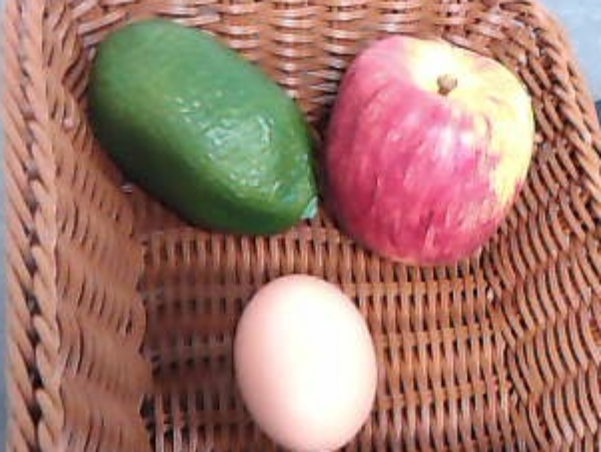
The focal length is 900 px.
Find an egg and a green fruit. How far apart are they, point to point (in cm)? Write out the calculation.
Egg: at (304, 361), depth ≈ 27.1 cm
Green fruit: at (190, 119), depth ≈ 28.5 cm
Difference across the image ≈ 8.4 cm
Depth difference = 28.5 - 27.1 = 1.4 cm
Distance = √(difference across the image² + depth difference²) = √(8.4² + 1.4²) = 8.5 cm
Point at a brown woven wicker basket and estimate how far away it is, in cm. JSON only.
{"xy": [532, 351], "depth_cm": 32.8}
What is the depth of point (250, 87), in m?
0.29
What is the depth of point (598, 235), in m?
0.31
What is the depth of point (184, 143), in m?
0.29
